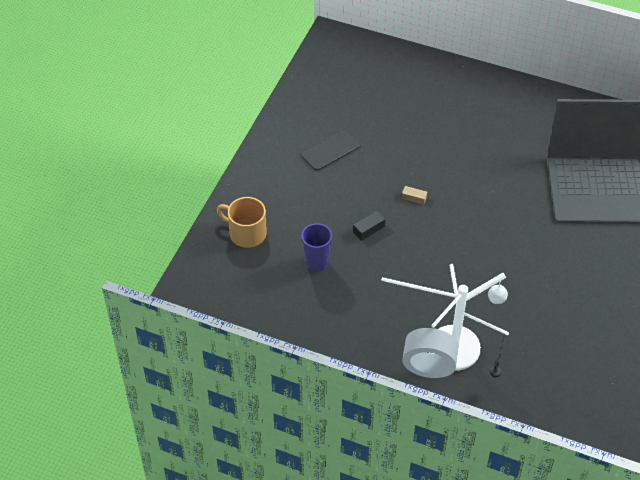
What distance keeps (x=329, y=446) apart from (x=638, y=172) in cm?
103.8

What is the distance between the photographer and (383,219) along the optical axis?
300.3cm

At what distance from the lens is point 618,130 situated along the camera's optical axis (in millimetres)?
3080

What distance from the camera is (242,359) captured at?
2645 millimetres

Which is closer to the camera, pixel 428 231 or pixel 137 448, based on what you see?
pixel 428 231

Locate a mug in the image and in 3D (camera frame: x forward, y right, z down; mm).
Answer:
(245, 221), at (3033, -178, -44)

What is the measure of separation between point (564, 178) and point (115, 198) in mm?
1592

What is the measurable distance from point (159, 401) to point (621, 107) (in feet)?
4.256

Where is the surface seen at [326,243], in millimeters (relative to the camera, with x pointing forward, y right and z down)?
(2862, 15, 8)

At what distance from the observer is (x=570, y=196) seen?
3.072m

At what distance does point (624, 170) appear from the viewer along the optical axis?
312.2 cm

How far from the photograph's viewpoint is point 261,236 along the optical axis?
9.784 feet

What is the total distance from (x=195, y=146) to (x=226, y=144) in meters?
0.103

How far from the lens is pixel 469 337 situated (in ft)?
9.245

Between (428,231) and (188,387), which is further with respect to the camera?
(428,231)

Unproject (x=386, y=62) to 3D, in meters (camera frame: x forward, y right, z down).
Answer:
(3.373, 0.177, -0.473)

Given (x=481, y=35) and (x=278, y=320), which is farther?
(x=481, y=35)

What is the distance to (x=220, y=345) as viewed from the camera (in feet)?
8.650
